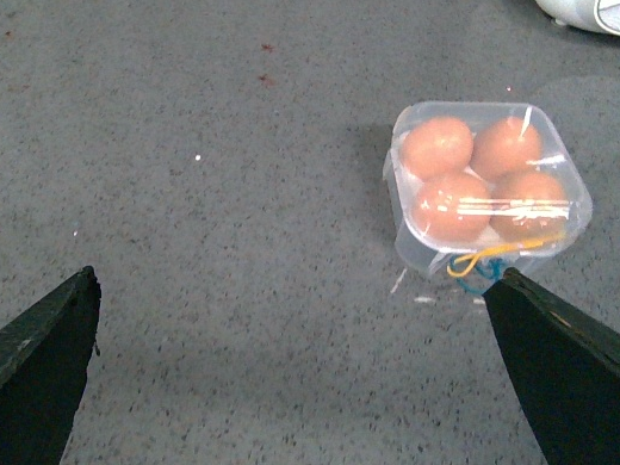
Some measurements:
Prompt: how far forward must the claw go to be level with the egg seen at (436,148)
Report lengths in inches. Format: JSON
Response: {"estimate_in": 7.2}

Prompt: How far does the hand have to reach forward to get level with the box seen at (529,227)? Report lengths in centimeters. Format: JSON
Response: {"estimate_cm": 13.7}

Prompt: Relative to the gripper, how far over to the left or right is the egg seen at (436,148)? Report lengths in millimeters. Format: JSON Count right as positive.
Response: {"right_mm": 105}

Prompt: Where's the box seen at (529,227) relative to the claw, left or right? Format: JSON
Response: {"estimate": "right"}

